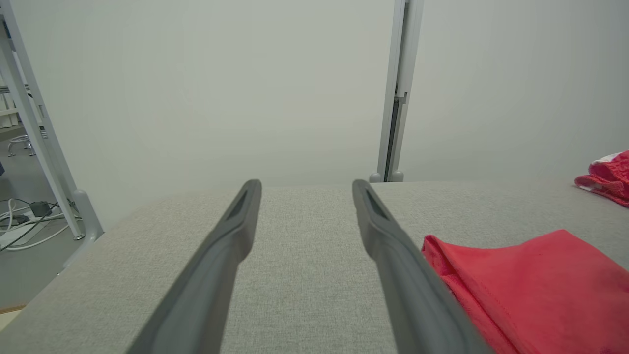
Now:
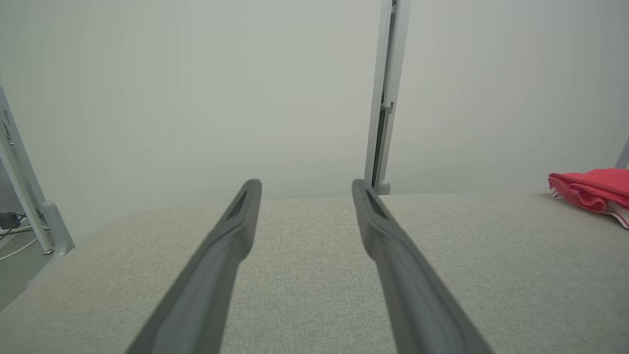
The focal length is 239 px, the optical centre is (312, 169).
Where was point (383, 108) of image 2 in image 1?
[397, 98]
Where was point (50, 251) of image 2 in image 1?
[80, 237]
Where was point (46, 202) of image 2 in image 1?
[77, 191]
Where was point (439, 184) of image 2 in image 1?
[453, 174]
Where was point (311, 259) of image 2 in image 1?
[329, 236]
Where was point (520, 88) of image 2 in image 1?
[537, 76]
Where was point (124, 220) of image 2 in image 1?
[155, 203]
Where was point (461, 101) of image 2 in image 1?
[475, 89]
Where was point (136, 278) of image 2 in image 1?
[172, 251]
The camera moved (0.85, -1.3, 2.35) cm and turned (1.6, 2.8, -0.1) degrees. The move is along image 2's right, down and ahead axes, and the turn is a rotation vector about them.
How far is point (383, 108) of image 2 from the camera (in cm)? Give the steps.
Same point in image 1: (397, 98)
Lens distortion: small
Without the rotation = (397, 98) rotated by (-1.6, -2.8, 0.1) degrees = (384, 106)
Disparity in y = 106 - 108 = -2 px, too small to triangulate
Depth by eye ≈ 74.9 cm
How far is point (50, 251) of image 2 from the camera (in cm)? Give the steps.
Same point in image 1: (80, 237)
Lens distortion: too large to triangulate
Depth by eye ≈ 78.8 cm
